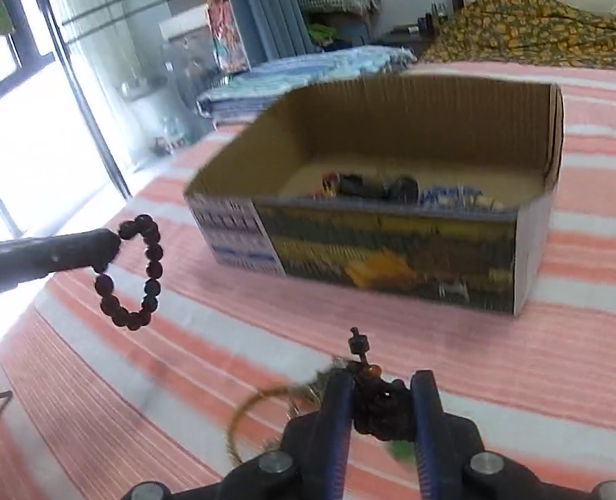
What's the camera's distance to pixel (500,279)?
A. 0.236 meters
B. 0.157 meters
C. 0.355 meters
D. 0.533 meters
A. 0.236 meters
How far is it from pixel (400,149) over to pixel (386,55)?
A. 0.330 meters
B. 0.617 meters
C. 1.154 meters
A. 0.330 meters
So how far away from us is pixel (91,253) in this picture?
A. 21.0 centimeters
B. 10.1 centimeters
A. 21.0 centimeters
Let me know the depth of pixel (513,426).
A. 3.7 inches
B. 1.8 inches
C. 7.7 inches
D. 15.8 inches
C. 7.7 inches
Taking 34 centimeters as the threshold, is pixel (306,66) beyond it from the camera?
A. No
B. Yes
B. Yes
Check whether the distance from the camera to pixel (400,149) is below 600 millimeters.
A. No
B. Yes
B. Yes
